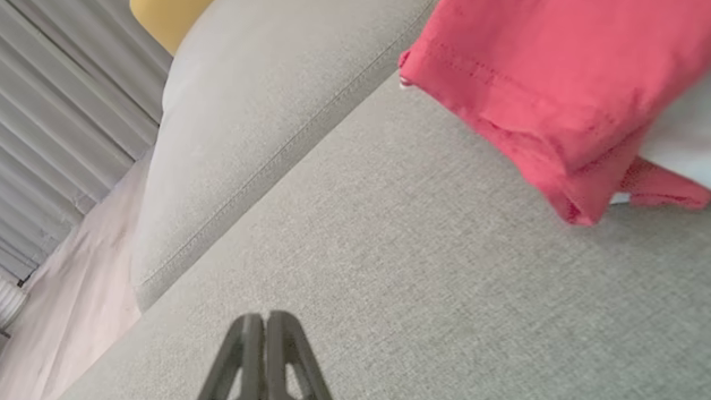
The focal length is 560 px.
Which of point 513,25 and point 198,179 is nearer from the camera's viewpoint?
point 513,25

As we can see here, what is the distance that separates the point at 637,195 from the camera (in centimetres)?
19.2

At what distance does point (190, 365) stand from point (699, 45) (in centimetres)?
26.7

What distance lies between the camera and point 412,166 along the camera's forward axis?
30.6cm

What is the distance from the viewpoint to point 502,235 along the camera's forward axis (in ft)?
0.745

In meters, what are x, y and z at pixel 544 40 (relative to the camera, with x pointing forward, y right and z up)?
(0.230, 0.068, 0.057)

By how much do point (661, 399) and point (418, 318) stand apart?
8.8 cm

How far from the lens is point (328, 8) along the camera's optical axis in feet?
2.776

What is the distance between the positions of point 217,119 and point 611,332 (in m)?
0.723

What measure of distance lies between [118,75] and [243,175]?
3.329m

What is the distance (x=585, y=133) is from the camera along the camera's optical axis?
0.176 metres

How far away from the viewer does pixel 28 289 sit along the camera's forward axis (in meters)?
3.427

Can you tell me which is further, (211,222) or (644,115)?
(211,222)

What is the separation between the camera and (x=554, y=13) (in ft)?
0.752

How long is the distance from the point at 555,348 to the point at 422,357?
0.154 feet

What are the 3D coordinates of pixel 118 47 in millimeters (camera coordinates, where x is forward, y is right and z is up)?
(3522, -1502, 979)

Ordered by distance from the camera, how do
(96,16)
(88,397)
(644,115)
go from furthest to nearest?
(96,16), (88,397), (644,115)

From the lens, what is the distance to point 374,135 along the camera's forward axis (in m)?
0.372

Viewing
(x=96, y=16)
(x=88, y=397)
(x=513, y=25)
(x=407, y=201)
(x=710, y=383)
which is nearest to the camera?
(x=710, y=383)

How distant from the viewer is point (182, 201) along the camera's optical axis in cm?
71.1

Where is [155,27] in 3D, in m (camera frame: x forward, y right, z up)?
(2.800, -0.993, 0.857)

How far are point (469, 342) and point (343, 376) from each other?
5.4cm

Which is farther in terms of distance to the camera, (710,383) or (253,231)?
(253,231)
